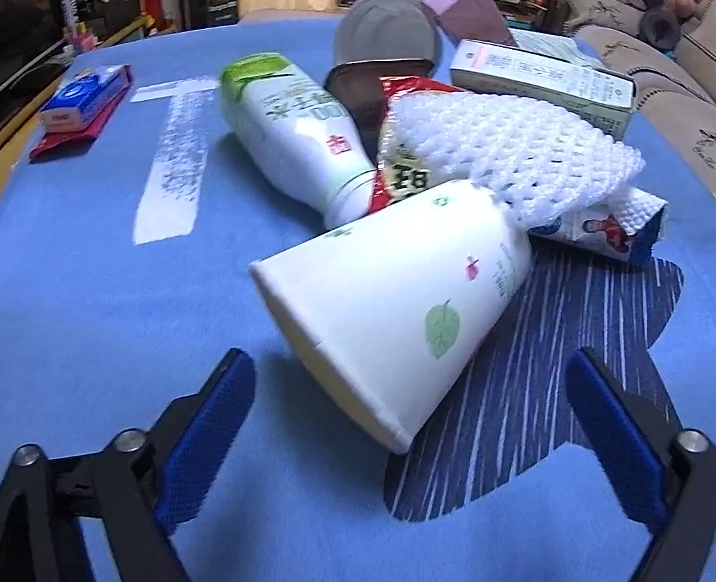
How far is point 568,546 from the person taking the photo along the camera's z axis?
5.21 inches

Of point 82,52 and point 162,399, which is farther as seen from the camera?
point 82,52

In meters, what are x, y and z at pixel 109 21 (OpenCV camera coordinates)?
(-1.221, -1.185, 1.361)

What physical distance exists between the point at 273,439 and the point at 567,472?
12.7 centimetres

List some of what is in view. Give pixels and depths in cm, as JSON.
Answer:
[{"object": "tipped paper cup", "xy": [403, 300], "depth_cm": 12.7}, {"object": "blue tablecloth", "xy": [74, 314], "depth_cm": 18.9}]

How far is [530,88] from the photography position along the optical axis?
207mm

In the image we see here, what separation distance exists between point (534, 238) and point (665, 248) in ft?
0.369

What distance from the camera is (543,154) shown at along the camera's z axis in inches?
5.86

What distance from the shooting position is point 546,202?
13.8 centimetres

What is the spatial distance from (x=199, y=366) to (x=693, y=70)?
2319mm

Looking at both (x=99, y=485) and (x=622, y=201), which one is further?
(x=622, y=201)

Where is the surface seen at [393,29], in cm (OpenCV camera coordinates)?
(2.3, -20.4, 27.7)

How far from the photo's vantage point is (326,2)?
91.23 inches

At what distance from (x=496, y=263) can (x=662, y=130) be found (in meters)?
1.414

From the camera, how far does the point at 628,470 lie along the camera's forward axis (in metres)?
0.068

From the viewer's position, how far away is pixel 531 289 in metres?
0.211

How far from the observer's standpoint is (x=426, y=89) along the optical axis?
0.614 feet

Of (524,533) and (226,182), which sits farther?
(226,182)
